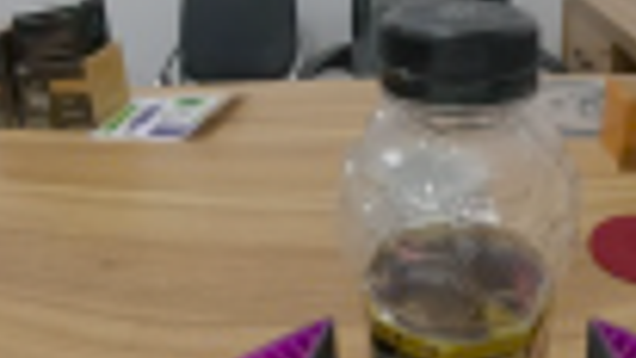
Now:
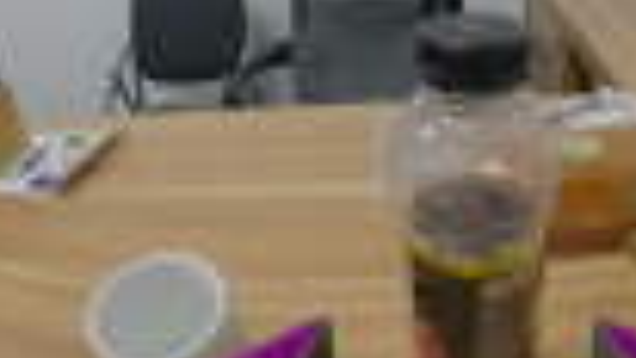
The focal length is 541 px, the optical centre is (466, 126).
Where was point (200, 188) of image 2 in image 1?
[348, 131]
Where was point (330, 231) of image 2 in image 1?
hidden
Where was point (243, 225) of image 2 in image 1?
hidden
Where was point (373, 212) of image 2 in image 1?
hidden
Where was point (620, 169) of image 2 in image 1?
out of view
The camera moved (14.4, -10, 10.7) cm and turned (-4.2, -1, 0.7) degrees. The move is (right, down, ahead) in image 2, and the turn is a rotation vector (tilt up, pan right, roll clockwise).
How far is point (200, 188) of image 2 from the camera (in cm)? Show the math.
Match in image 1: (348, 131)
Lens distortion: too large to triangulate
Depth by eye ≈ 49.7 cm
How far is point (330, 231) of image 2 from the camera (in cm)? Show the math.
Match in image 1: hidden, so can't triangulate
Depth by eye ≈ 44.4 cm
